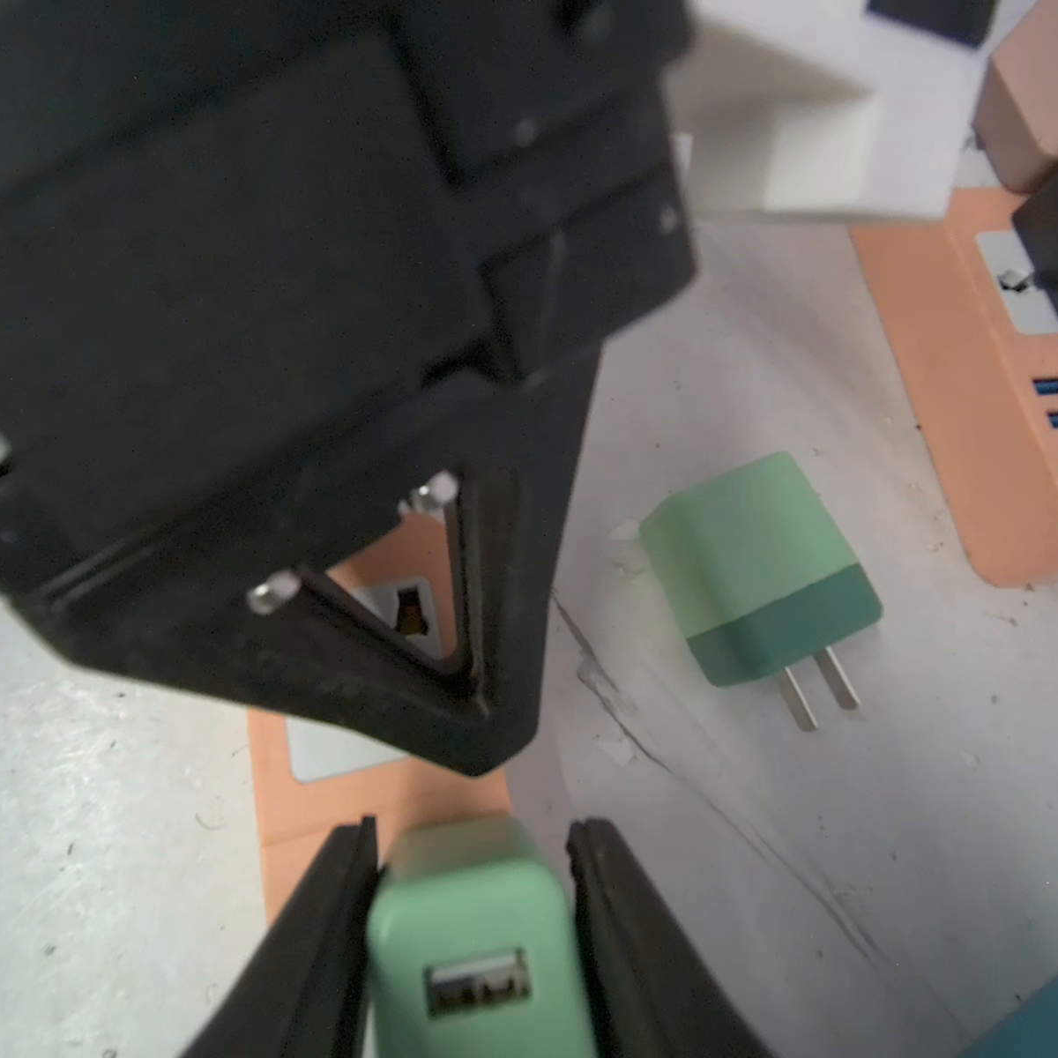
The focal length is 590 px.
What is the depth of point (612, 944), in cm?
7.2
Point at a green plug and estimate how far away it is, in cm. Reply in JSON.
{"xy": [470, 908], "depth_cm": 7.1}
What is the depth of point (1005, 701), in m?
0.167
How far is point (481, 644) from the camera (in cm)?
9.4
